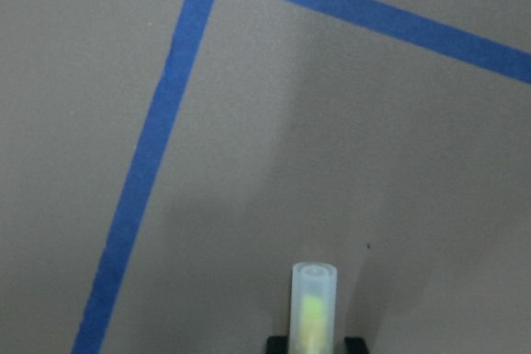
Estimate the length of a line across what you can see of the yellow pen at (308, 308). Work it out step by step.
Physical size ≈ 1.5 cm
Opposite edges: (290, 307), (334, 310)
Apparent size = √((334 - 290)² + (310 - 307)²) = 44 px
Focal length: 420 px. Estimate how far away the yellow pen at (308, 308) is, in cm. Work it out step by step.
Depth = focal length × physical size / apparent size = 420 × 1.5 / 44 = 14.3 cm
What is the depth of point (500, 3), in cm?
15.1
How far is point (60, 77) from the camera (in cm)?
15.4
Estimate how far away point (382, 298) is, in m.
0.159
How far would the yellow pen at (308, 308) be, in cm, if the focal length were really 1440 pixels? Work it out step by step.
Depth = focal length × physical size / apparent size = 1440 × 1.5 / 44 = 49.1 cm
